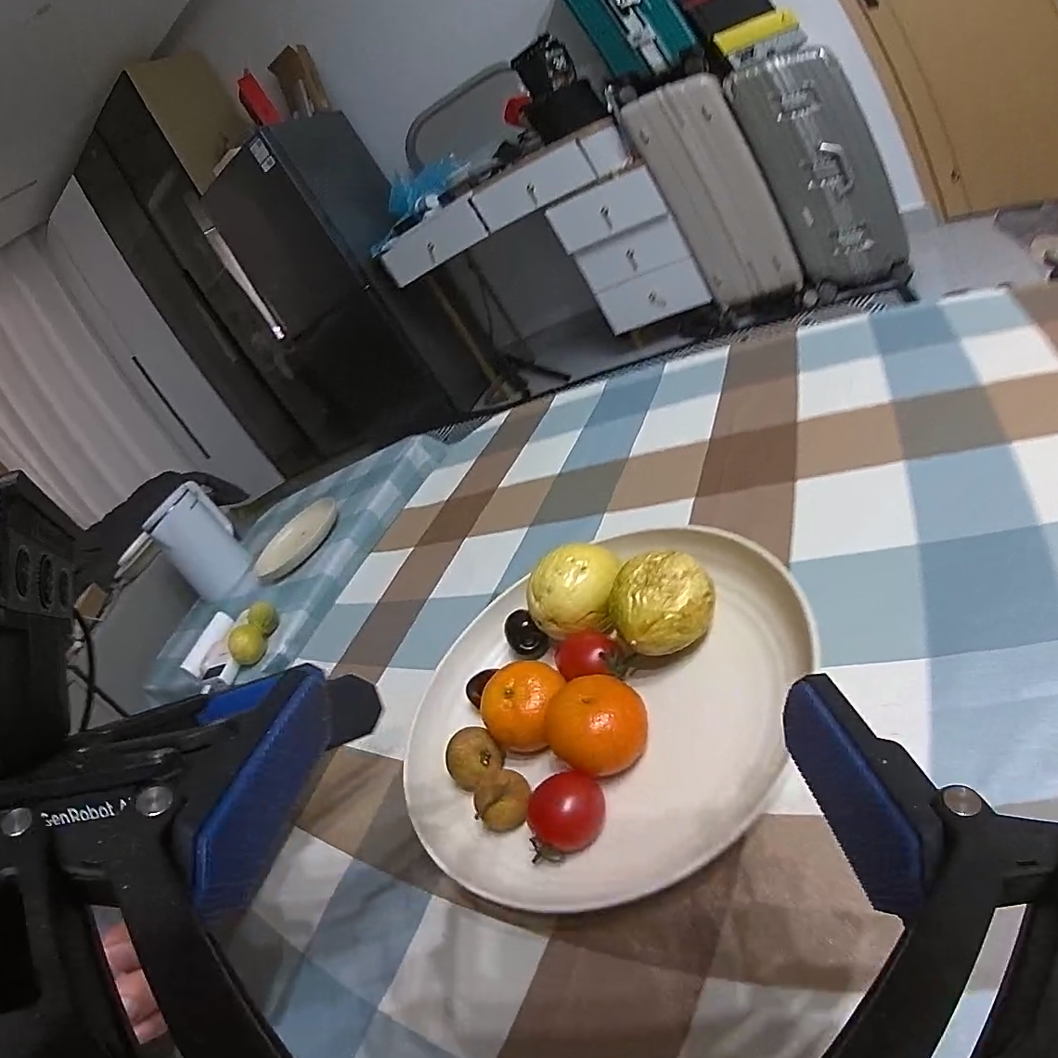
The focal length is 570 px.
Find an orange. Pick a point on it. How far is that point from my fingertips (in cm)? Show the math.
Where the fingertips would meet: pixel (562, 681), depth ≈ 12.9 cm
Orange: pixel (595, 718), depth ≈ 21.2 cm
Ahead = object depth - fingertip depth = 21.2 - 12.9 = 8.3 cm
Right of the fingertips ≈ 1.3 cm
Down from the fingertips ≈ 3.9 cm
Total distance = √(ahead² + right² + down²) = √(8.3² + 1.3² + 3.9²) = 9.3 cm
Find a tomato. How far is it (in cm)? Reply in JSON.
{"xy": [564, 815], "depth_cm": 19.4}
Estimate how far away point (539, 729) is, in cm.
23.8
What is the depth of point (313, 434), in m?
2.698
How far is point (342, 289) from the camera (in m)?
1.960
